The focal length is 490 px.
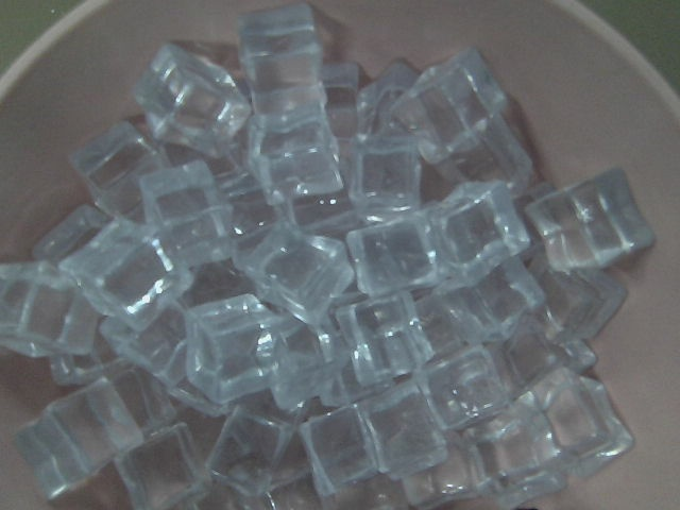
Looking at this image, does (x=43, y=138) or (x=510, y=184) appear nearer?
(x=43, y=138)

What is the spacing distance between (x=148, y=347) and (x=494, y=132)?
13.3 cm

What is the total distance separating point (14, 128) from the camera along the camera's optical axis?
13.2cm

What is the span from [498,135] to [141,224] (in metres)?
0.119

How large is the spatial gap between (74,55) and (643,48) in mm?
220

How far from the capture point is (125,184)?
0.511 feet

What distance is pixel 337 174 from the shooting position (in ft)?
0.534

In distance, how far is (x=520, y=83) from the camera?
0.500 ft

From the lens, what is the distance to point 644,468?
15.6 centimetres

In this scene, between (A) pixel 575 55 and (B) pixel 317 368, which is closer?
(A) pixel 575 55

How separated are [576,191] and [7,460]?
18.8cm

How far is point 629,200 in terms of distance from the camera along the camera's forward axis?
0.148 metres

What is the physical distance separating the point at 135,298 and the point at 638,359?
0.532 feet

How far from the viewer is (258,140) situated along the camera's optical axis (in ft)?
0.517

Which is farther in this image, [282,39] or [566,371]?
[566,371]

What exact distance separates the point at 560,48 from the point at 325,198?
0.080m

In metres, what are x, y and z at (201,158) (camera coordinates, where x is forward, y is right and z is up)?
(0.158, -0.044, 0.032)

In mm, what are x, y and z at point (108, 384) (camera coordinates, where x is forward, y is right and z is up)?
(159, -75, -41)

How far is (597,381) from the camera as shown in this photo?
0.168 m

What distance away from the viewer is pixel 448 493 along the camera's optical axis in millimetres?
174

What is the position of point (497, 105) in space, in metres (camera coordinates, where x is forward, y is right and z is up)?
(0.159, 0.051, 0.049)
